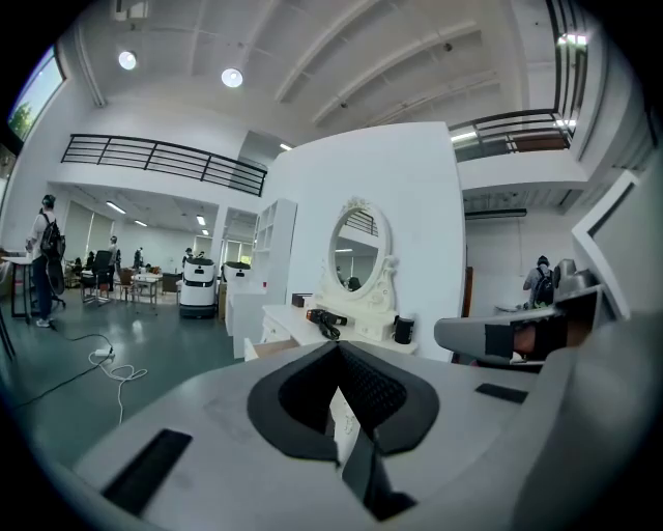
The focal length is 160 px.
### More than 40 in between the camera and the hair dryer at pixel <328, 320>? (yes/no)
no

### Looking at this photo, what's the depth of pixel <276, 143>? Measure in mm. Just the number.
4067

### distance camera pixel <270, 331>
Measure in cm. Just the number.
92.3

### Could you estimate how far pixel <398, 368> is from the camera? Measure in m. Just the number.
0.069

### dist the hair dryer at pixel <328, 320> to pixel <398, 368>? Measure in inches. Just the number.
31.2

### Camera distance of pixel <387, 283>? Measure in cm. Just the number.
80.6

